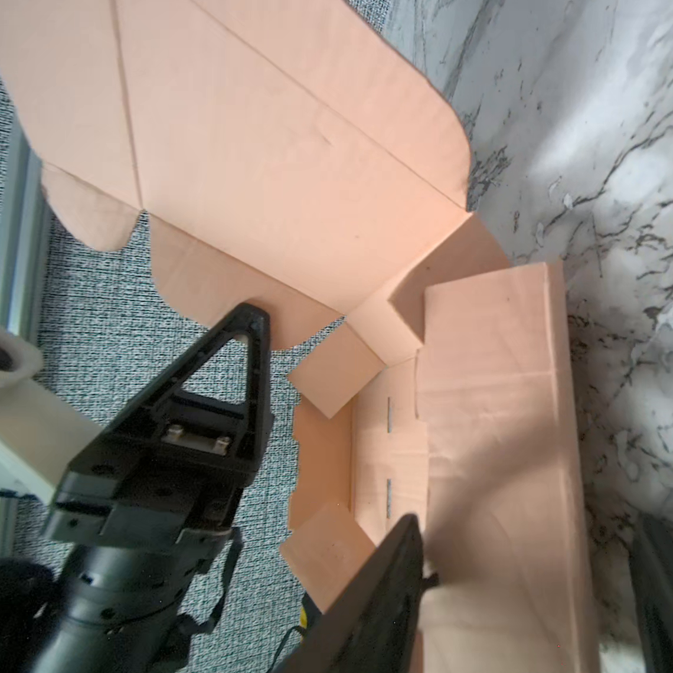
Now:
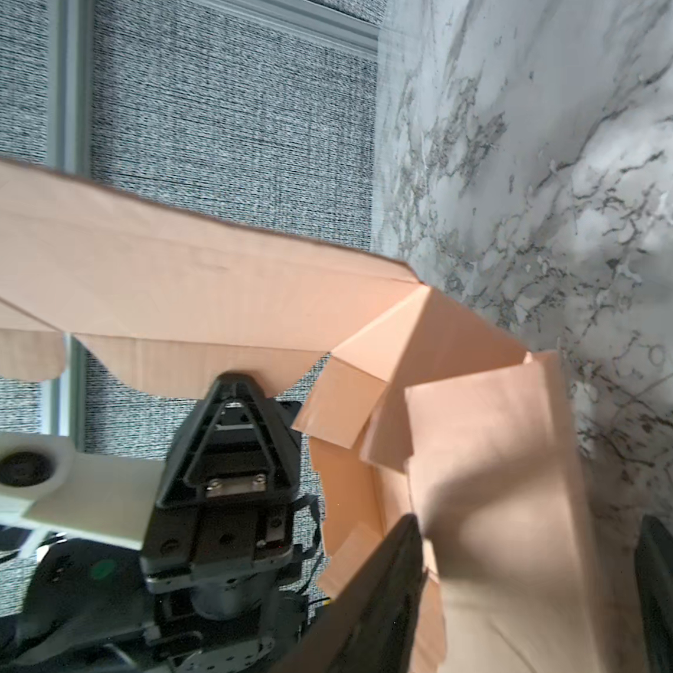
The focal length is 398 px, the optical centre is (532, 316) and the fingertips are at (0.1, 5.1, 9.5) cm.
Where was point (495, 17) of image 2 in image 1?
[495, 50]
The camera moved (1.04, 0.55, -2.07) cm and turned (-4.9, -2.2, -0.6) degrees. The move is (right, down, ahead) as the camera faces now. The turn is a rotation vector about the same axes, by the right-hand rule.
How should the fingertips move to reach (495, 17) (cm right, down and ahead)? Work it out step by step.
In image 1: (495, 50)
Lens distortion: small, but non-square pixels can throw off triangulation
Depth ≈ 21.4 cm
Right of the camera ≈ -2.0 cm
Down from the camera ≈ -15.0 cm
From the fingertips = (right, down, depth) − fingertips = (-2.0, -15.0, 21.4) − (0.1, 5.1, 9.5) = (-2.1, -20.1, 11.9) cm
Between the fingers? no
